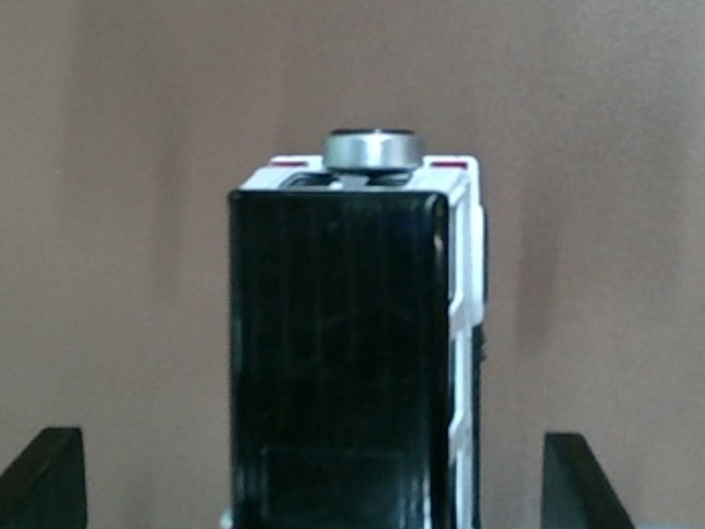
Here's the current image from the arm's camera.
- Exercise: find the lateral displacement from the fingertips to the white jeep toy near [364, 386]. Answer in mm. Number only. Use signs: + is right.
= 9
